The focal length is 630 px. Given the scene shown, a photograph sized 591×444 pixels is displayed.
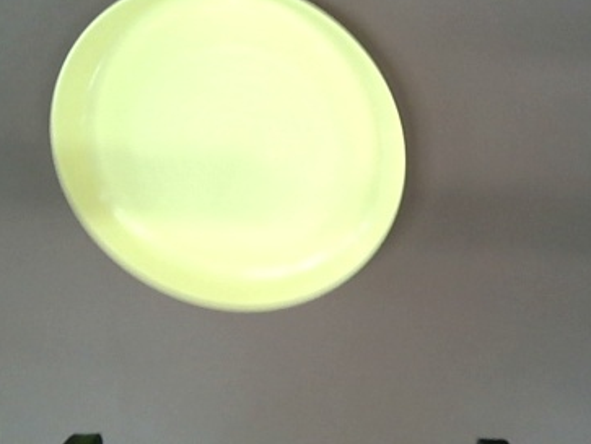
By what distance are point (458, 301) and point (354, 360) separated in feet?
0.257

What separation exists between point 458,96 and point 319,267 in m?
0.122

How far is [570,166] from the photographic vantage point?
1.055 feet

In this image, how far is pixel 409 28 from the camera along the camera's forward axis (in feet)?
0.987

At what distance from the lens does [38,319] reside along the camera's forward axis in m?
0.417

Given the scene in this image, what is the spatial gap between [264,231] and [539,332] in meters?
0.177

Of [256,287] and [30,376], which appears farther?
[30,376]

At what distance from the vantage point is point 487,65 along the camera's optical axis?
0.304 metres

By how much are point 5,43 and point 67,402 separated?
248mm

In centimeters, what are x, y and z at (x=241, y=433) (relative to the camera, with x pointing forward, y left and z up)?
(44.3, 3.7, -14.8)

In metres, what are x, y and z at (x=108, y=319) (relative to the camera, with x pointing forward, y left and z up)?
(0.410, 0.119, -0.062)

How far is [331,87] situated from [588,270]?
0.180 metres

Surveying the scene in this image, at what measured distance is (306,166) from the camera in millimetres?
340

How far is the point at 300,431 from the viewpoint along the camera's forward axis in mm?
435

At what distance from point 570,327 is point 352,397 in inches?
5.74

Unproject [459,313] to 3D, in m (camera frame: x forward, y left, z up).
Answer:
(0.373, -0.099, -0.055)

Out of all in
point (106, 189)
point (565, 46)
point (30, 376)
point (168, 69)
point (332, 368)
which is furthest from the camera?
point (30, 376)

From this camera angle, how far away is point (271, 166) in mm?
342

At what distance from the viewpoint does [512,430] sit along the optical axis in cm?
41.0

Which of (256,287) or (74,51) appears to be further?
(256,287)

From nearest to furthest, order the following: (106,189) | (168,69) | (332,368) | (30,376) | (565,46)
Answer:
(565,46) < (168,69) < (106,189) < (332,368) < (30,376)

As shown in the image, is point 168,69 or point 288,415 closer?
point 168,69

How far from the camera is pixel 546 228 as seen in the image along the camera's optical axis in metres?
0.340
